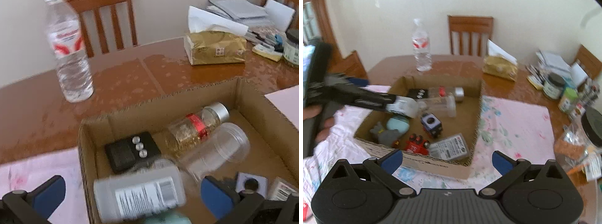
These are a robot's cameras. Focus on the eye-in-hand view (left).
1. As seen in the photo, which lies farther from the camera: the black remote at (132, 151) or the white plastic bottle at (138, 199)? Use a full sentence.
Of the black remote at (132, 151) and the white plastic bottle at (138, 199), the one sitting further away is the black remote.
2. Please, the length of the black remote at (132, 151)? A rough figure will do. Use a full sentence.
The estimate for the length of the black remote at (132, 151) is 68 mm.
3. Work out how far the cardboard box at (287, 130) is from the camera's viewpoint. A rough figure will do. Use a full sentence.
The distance between the camera and the cardboard box at (287, 130) comes out to 240 mm.
4. Along the viewing direction, how far away is the gold-filled jar at (195, 126)? A rough figure will do. Use a full sentence.
The distance from the camera to the gold-filled jar at (195, 126) is 279 mm.
